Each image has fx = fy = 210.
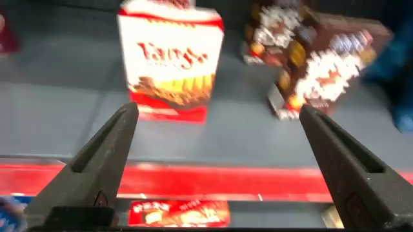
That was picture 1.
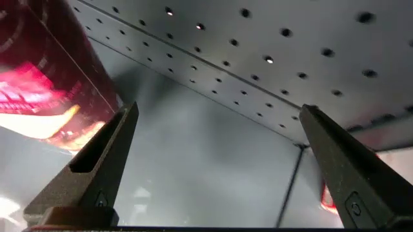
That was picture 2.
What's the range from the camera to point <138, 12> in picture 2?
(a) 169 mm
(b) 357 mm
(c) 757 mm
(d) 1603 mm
(a) 169 mm
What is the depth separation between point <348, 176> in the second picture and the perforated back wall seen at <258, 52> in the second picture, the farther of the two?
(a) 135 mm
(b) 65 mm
(b) 65 mm
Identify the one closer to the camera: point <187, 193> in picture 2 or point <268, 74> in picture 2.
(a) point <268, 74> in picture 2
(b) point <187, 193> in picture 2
(a) point <268, 74> in picture 2
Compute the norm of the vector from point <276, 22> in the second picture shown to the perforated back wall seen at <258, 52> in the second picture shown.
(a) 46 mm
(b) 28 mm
(b) 28 mm
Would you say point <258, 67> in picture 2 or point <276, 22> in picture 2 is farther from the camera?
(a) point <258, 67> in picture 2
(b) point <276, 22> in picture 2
(a) point <258, 67> in picture 2
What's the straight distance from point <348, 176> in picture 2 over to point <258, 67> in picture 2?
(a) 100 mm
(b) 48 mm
(a) 100 mm
